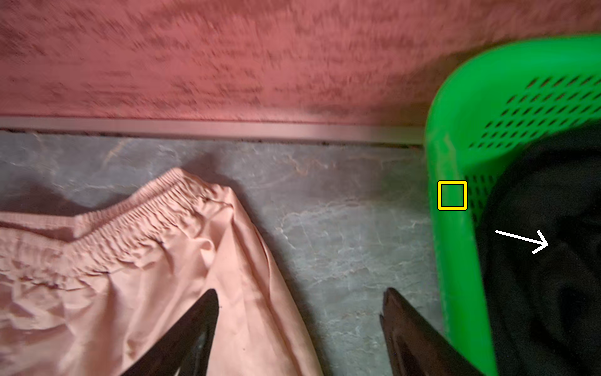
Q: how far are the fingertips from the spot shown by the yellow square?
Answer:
9.7 centimeters
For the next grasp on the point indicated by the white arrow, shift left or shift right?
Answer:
Right
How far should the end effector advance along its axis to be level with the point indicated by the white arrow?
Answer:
4.0 centimeters
